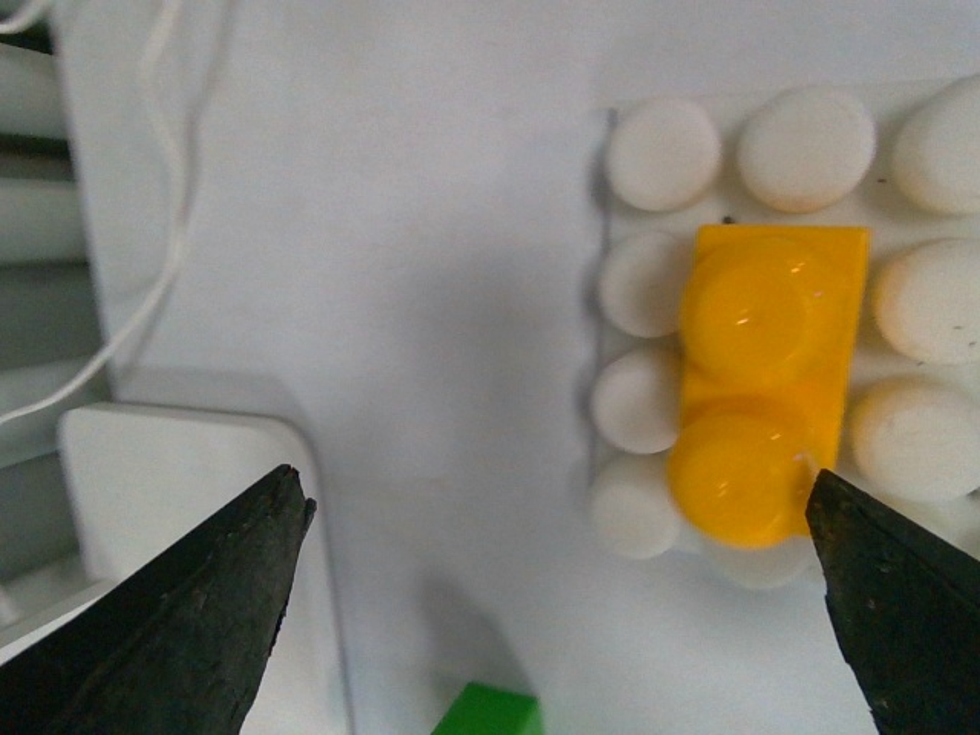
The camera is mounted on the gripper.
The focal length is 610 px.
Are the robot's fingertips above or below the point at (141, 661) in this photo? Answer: above
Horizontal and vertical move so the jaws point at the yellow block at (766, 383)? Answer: 4.3 cm right, then 0.7 cm up
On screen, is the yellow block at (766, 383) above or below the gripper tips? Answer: above
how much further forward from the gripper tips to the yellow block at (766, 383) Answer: 2.1 cm
